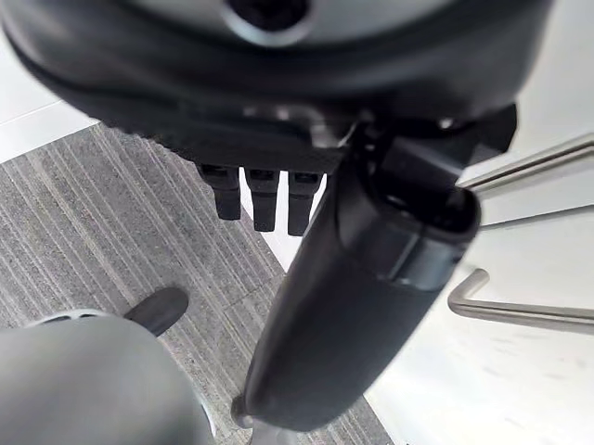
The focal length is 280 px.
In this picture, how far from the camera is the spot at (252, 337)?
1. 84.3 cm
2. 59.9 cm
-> 2
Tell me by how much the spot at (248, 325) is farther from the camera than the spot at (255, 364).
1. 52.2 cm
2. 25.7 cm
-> 1
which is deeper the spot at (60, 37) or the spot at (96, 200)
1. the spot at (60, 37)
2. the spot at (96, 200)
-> 2
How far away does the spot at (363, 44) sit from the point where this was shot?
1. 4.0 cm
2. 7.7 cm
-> 1
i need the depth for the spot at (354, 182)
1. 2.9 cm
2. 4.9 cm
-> 2
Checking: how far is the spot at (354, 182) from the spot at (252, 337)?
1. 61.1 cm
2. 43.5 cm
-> 1
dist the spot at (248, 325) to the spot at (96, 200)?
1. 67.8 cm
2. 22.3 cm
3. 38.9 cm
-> 3
